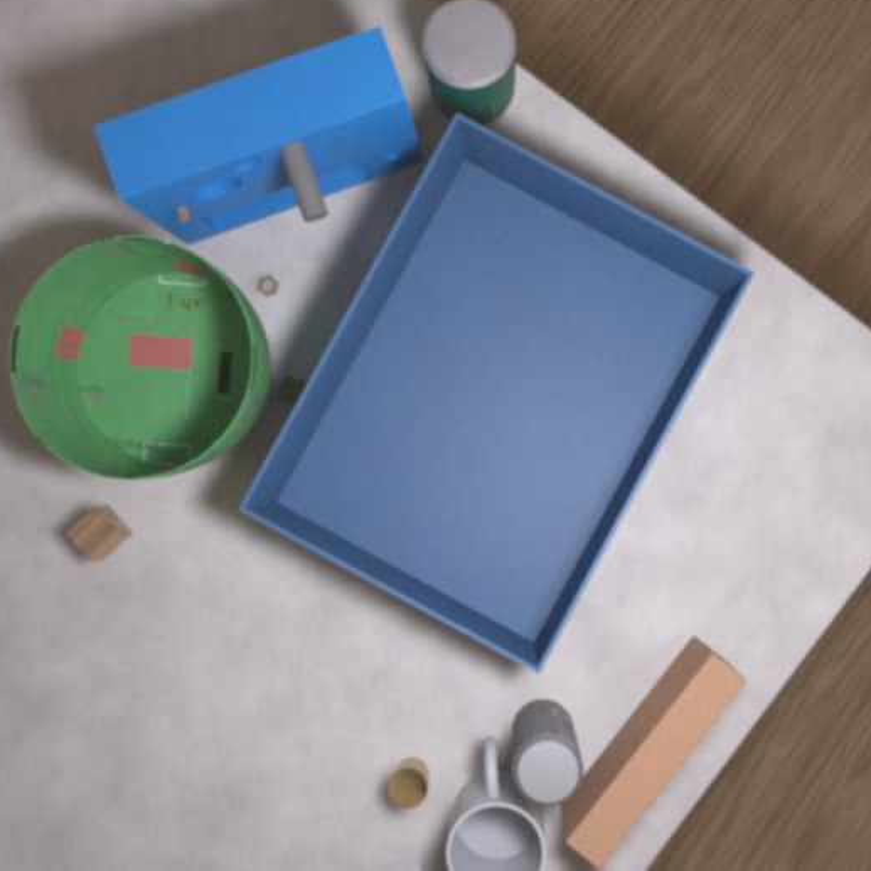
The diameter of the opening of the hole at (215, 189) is 4.2 centimeters.
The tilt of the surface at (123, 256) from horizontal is 86 degrees.
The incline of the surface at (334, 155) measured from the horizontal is 90 degrees.
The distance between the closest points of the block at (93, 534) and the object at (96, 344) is 4.0 centimeters.
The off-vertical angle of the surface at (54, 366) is 7 degrees.
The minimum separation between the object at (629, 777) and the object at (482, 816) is 1.6 centimeters.
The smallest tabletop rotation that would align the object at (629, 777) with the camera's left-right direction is 52 degrees.
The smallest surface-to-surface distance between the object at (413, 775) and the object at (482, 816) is 2.6 centimeters.
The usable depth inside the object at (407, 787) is 3.5 centimeters.
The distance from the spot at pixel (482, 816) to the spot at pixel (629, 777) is 15.9 centimeters.
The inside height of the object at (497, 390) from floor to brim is 12.0 centimeters.
